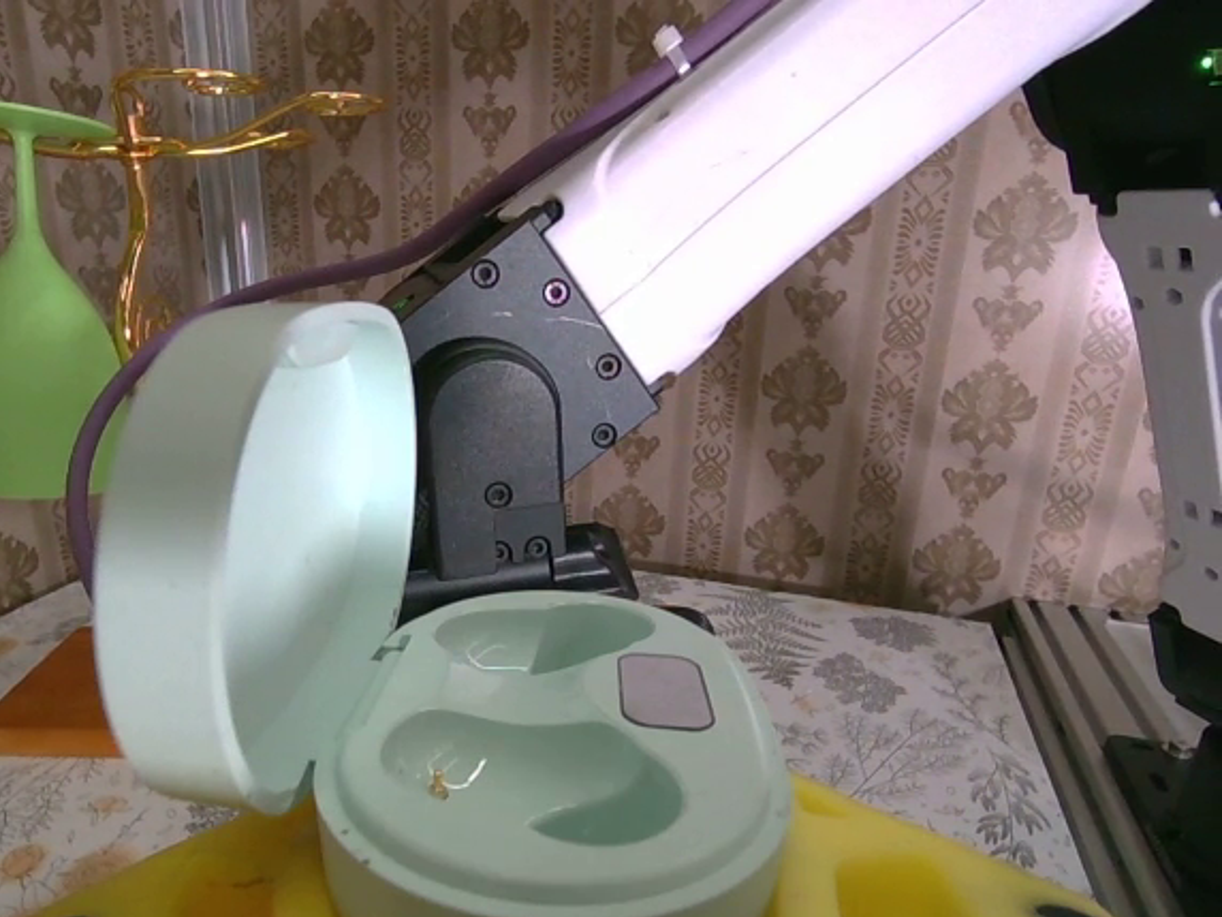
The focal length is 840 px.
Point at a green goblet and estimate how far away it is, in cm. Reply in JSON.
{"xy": [28, 358], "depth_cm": 36.9}
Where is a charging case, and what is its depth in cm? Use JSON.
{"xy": [545, 774], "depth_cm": 7.5}
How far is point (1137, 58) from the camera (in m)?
0.245
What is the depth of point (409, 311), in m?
0.196
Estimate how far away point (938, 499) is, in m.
0.682
